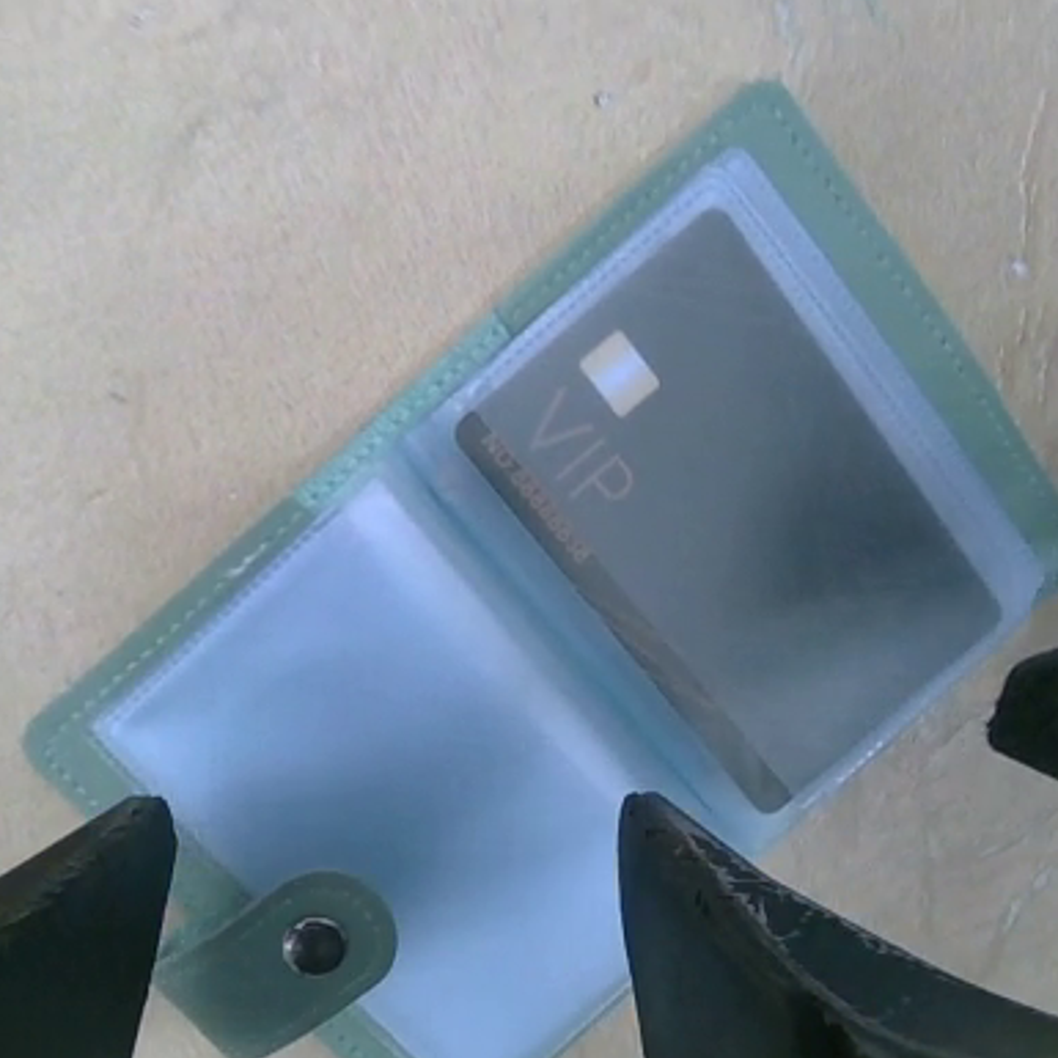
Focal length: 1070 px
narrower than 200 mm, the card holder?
Yes

